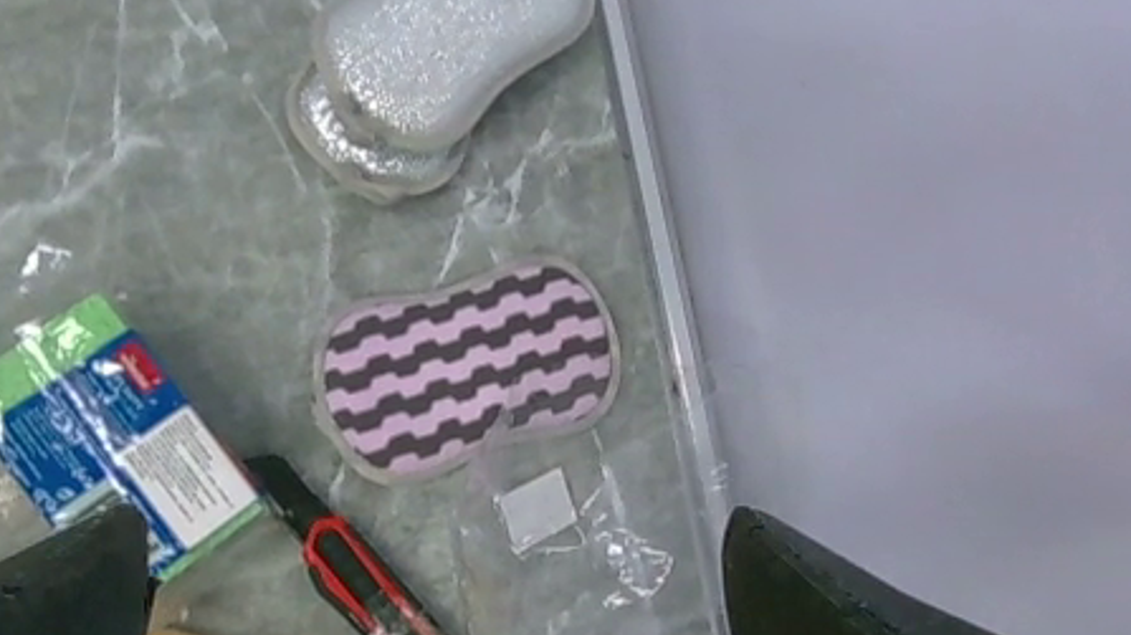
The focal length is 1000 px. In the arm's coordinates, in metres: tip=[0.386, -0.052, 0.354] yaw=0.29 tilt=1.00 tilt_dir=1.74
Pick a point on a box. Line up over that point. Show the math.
Box: at (82, 413)
Spot straight below the gripper: (337, 529)
Error right in the picture ≈ -0.107 m
Error up in the picture ≈ 0.048 m
Picture right, in the arm's axes = (cos(yaw), sin(yaw)) = (cos(0.29), sin(0.29)) = (0.958, 0.286)
Picture up, in the arm's axes = (-sin(yaw), cos(yaw)) = (-0.286, 0.958)
Move = error right * picture right + error up * picture up = -0.107 * (0.958, 0.286) + 0.048 * (-0.286, 0.958) = (-0.116, 0.015) m
Target = tip + move = (0.386, -0.052) + (-0.116, 0.015) = (0.270, -0.037) m
Distance to move = sqrt((-0.116)^2 + 0.015^2) = 0.117 m
Lined up before the move (within 0.02 m)? 0.117 >= 0.02, so no
